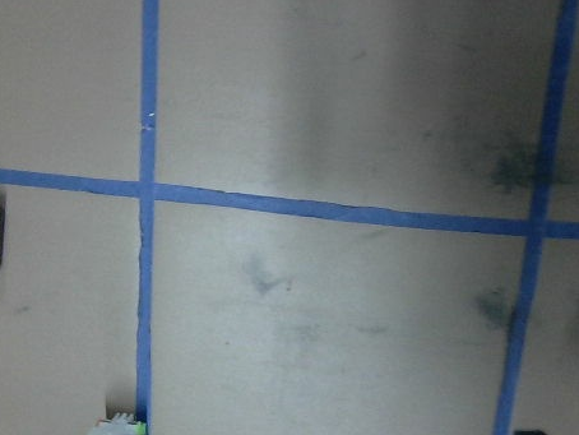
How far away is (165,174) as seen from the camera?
37.6 centimetres

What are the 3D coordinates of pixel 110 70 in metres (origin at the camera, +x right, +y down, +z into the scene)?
(-0.111, -0.091, 0.366)

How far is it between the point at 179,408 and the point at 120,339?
0.207 feet

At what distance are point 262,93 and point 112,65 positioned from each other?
0.310ft

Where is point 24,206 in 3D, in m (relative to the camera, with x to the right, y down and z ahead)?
(-0.175, -0.008, 0.389)

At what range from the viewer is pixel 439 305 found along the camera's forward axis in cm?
37.6

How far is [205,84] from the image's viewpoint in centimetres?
36.3

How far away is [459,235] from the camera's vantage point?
365 mm

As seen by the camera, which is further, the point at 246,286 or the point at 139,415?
the point at 139,415

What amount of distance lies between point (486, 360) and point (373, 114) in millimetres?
174

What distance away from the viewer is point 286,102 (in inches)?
14.21

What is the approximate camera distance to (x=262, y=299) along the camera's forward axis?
0.39m

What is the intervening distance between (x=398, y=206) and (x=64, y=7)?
0.24m

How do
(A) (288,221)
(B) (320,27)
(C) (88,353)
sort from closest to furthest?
(B) (320,27) < (A) (288,221) < (C) (88,353)

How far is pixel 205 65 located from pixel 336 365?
8.25 inches

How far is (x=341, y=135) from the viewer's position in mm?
361

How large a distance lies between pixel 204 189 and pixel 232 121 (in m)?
0.05

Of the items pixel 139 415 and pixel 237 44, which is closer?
pixel 237 44

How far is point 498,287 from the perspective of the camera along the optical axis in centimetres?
36.9

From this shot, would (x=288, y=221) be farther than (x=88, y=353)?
No

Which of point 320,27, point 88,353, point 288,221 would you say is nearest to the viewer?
point 320,27

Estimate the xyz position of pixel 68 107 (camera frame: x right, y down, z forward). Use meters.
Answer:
(-0.140, -0.069, 0.373)

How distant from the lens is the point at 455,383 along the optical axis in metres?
0.39
